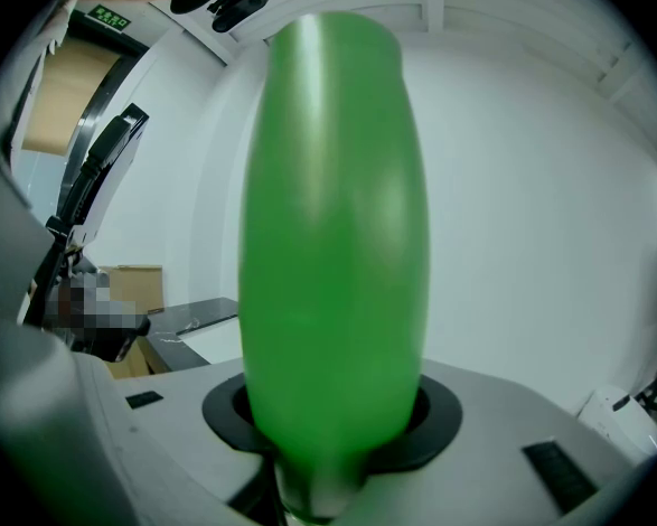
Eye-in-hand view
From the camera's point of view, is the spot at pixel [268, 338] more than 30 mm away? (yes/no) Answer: yes
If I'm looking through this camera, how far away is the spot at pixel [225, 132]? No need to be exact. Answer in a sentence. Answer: From where the picture was taken, the spot at pixel [225, 132] is about 769 mm away.
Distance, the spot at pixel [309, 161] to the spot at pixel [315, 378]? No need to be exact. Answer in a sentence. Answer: Between the spot at pixel [309, 161] and the spot at pixel [315, 378], the distance is 67 mm.
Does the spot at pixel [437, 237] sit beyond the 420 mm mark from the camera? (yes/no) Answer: yes
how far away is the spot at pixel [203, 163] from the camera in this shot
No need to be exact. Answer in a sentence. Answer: The spot at pixel [203, 163] appears at a camera distance of 708 mm.
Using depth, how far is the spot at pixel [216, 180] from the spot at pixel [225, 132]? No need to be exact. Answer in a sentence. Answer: As the crow flies, the spot at pixel [216, 180] to the spot at pixel [225, 132] is 311 mm.
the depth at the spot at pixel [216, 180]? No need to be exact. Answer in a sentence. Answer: The range from the camera to the spot at pixel [216, 180] is 804 mm.
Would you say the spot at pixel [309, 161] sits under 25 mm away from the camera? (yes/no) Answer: no
